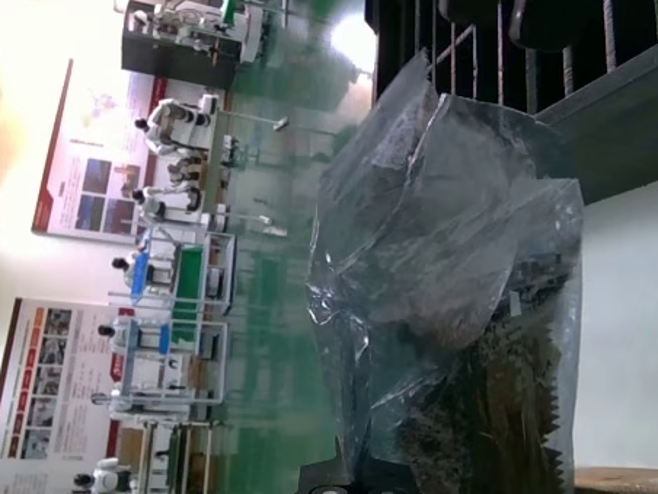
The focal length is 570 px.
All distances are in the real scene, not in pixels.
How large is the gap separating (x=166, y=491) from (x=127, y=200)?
3.91m

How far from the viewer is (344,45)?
162.34 inches

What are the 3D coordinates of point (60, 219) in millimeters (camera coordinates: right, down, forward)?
(-3601, -371, 7635)

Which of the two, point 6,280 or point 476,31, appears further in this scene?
point 6,280

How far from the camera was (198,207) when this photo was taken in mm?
4952

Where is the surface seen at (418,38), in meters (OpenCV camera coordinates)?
(0.104, -0.242, 0.663)

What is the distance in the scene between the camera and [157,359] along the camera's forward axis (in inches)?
265.68

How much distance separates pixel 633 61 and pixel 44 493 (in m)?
7.93

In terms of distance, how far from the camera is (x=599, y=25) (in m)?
0.41

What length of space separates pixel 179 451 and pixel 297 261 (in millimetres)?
3134

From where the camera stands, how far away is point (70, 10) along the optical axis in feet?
27.88

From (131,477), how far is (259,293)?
9.186 ft

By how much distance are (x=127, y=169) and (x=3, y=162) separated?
158.5cm

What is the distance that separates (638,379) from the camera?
0.46 metres

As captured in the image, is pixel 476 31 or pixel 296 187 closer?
pixel 476 31

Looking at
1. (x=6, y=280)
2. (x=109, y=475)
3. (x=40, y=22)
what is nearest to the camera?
(x=109, y=475)

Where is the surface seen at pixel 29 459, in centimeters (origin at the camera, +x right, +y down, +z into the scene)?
(-357.6, 254.2, 677.6)

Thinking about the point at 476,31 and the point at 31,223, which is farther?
the point at 31,223

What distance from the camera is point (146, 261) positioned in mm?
6556

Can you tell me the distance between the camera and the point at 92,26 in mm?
8541

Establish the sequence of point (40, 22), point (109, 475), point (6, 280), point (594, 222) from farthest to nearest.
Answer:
point (40, 22), point (6, 280), point (109, 475), point (594, 222)

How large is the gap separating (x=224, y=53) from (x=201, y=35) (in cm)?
35.1

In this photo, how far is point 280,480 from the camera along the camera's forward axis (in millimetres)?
4109
